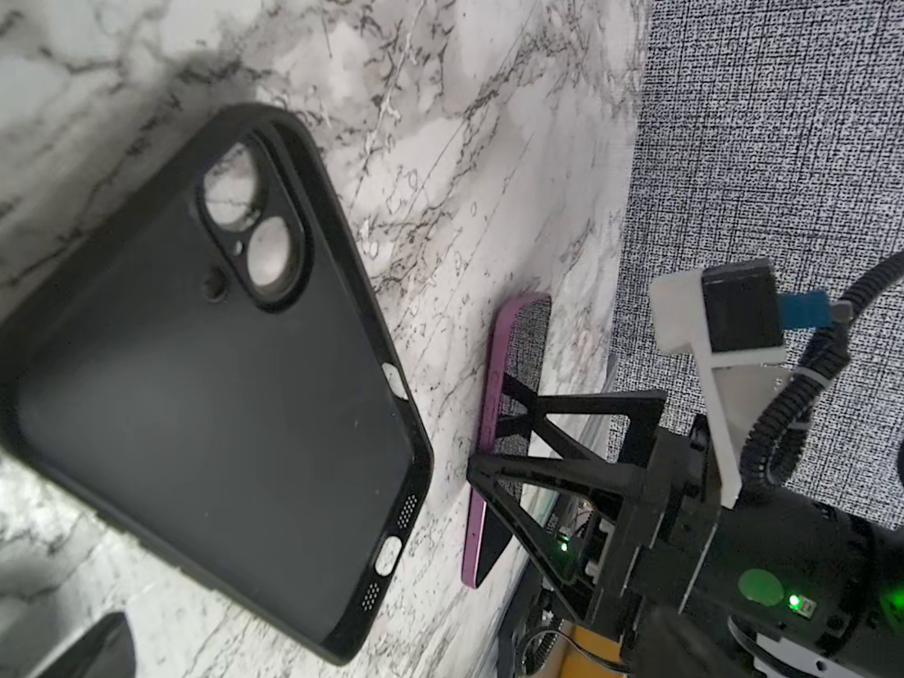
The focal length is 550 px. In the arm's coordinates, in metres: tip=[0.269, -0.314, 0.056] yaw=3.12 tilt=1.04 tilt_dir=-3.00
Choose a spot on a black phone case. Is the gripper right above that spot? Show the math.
Black phone case: pixel (200, 400)
Where the gripper would land: (184, 546)
Error right in the picture ≈ 0.008 m
Error up in the picture ≈ 0.028 m
Picture right, in the arm's axes = (cos(yaw), sin(yaw)) = (cos(3.12), sin(3.12)) = (-1.000, 0.022)
Picture up, in the arm's axes = (-sin(yaw), cos(yaw)) = (-0.022, -1.000)
Move = error right × picture right + error up × picture up = 0.008 × (-1.000, 0.022) + 0.028 × (-0.022, -1.000) = (-0.009, -0.028) m
New position = tip + move = (0.269, -0.314) + (-0.009, -0.028) = (0.260, -0.342) m
Distance to move = √((-0.009)² + (-0.028)²) = 0.029 m
Lined up (within 0.02 m)? 0.029 ≥ 0.02, so no
